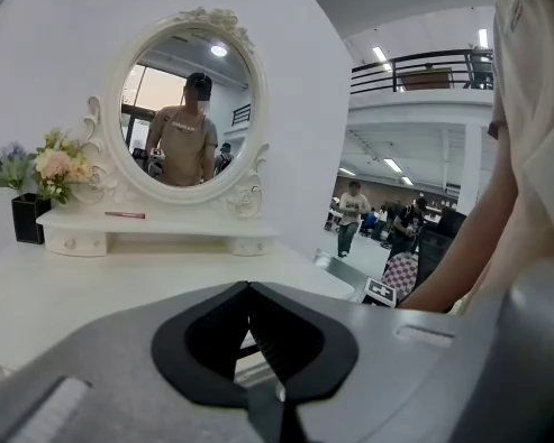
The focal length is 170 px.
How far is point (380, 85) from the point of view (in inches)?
98.57

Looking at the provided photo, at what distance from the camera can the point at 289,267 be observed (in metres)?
0.62

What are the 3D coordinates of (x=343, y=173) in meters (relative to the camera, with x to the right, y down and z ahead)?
(2.098, -1.459, 5.099)

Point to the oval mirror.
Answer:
(190, 107)

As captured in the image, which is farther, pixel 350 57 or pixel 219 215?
pixel 350 57

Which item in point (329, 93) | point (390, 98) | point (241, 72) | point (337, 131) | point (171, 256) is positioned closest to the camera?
point (171, 256)

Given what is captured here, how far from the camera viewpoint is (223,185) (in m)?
0.58

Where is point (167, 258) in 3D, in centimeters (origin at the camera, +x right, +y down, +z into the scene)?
(-31.4, 11.8, 43.5)

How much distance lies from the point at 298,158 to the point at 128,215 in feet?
2.47

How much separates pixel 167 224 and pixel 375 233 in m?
6.54

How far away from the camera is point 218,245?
2.051 feet

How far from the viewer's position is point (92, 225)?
0.892 ft

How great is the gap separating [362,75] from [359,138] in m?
1.47

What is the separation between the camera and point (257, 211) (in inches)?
28.40

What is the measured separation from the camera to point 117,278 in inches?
11.14

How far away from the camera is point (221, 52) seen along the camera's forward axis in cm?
42.7

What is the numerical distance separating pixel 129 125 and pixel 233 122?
1.215 feet

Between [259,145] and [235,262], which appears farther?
[259,145]
